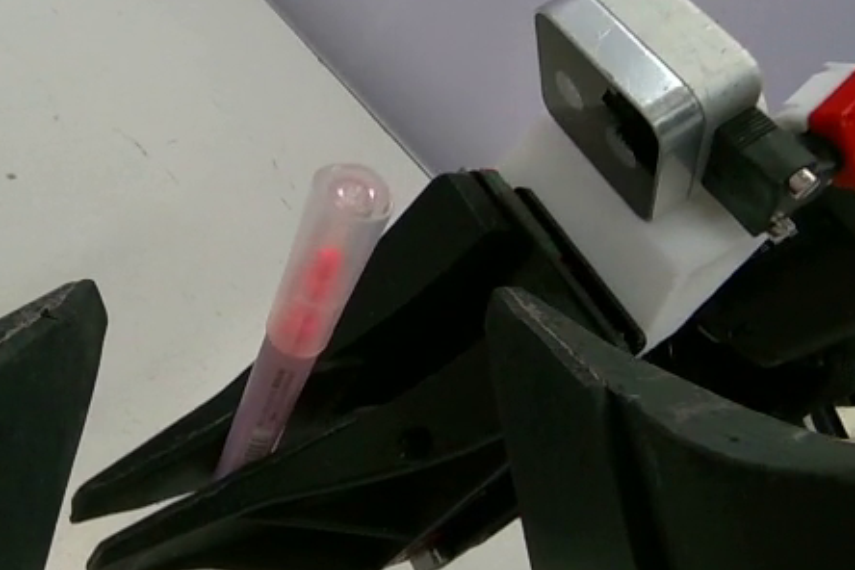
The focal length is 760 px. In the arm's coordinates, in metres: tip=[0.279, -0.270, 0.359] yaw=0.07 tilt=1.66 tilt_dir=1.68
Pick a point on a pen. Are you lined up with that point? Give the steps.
Pen: at (347, 208)
Spot straight below the gripper: (202, 412)
Gap right in the image ≈ -0.008 m (as if seen from straight overhead; perspective puts the point's pixel right of the landing spot)
Gap up in the image ≈ -0.011 m (as if seen from straight overhead; perspective puts the point's pixel above the landing spot)
Image right, in the arm's axes = (cos(yaw), sin(yaw)) = (cos(0.07), sin(0.07)) = (0.998, 0.070)
Image up, in the arm's axes = (-sin(yaw), cos(yaw)) = (-0.070, 0.998)
Move = gap right × image right + gap up × image up = -0.008 × (0.998, 0.070) + (-0.011) × (-0.070, 0.998) = (-0.007, -0.012) m
Goal = tip + move = (0.279, -0.270) + (-0.007, -0.012) = (0.272, -0.282) m
Distance to move = √((-0.007)² + (-0.012)²) = 0.014 m
Lined up (within 0.02 m)? 0.014 < 0.02, so yes
